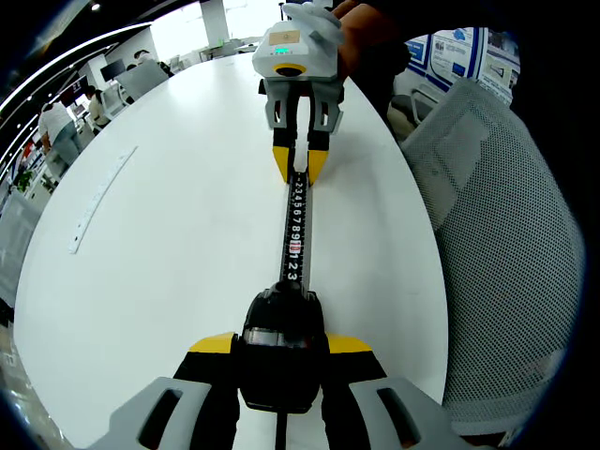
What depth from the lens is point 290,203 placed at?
22.3 centimetres

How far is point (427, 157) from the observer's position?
9.57 inches

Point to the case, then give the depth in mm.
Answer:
(281, 322), 90 mm

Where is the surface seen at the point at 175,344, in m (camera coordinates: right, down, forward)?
(-0.113, 0.106, 0.156)

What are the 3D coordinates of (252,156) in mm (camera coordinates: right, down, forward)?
(-54, -126, 282)

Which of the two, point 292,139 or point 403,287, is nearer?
point 403,287

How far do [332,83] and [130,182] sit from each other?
38.0 centimetres

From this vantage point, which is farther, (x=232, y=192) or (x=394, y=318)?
(x=232, y=192)

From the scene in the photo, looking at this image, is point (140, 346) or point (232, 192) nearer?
point (140, 346)

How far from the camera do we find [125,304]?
175 mm

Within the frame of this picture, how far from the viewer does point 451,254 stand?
191mm

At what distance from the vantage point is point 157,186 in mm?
269

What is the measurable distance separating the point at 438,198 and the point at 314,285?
22.1cm

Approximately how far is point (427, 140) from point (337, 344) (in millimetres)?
334

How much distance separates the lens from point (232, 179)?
258mm

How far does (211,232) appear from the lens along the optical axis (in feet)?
0.713

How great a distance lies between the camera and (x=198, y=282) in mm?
189

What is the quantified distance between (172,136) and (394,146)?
46.3cm
